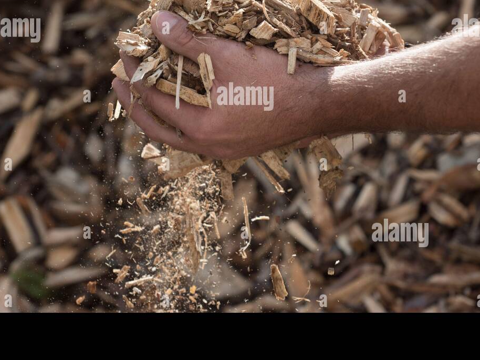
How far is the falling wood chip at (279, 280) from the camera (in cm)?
218.9
